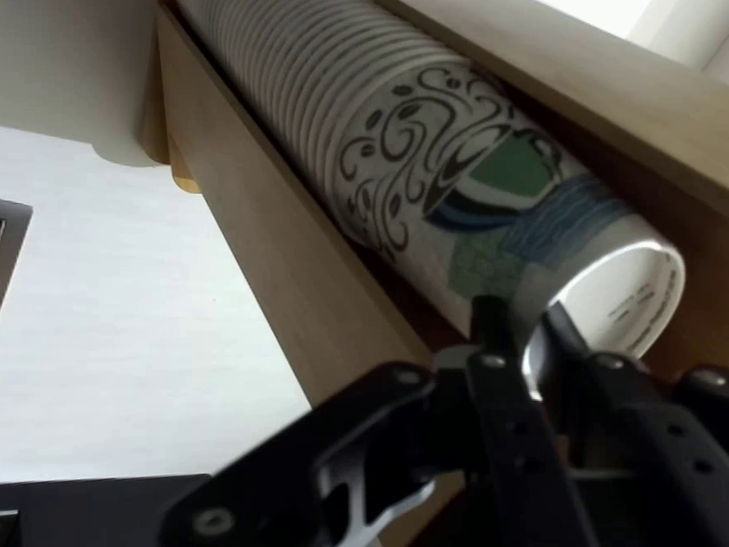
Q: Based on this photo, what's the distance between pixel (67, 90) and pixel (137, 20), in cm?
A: approx 8cm
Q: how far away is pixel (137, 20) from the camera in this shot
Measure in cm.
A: The camera is 46cm from pixel (137, 20).
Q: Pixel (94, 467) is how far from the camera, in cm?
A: I'd say 73cm.
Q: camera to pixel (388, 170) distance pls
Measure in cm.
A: The depth is 20cm.
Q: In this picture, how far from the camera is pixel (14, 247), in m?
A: The depth is 0.53m.
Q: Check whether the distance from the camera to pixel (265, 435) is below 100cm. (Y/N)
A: Y
